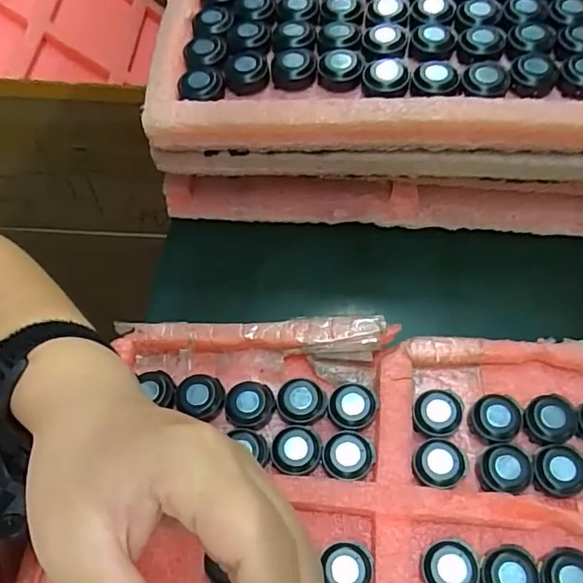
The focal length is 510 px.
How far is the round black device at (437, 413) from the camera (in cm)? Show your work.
Endpoints: (413, 413), (463, 413)
Physical size ≈ 3.0 cm
Size in the image = 463 − 413 = 50 px
Depth = focal length × physical size / size in the image = 510 × 3.0 / 50 = 30.6 cm
